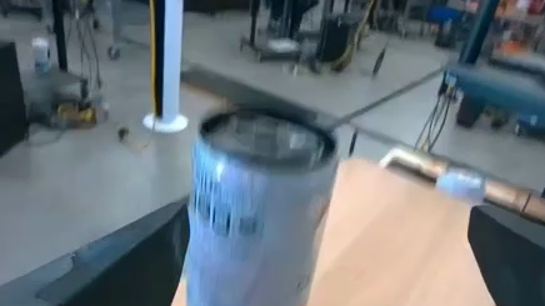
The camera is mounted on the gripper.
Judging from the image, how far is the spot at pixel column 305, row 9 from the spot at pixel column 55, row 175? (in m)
3.54 meters
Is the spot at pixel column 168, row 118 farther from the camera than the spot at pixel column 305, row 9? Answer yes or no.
No
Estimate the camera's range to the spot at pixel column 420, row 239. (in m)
0.37 meters
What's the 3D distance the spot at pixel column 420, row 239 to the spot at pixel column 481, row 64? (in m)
0.93 meters
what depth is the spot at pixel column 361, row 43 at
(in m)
5.46 meters
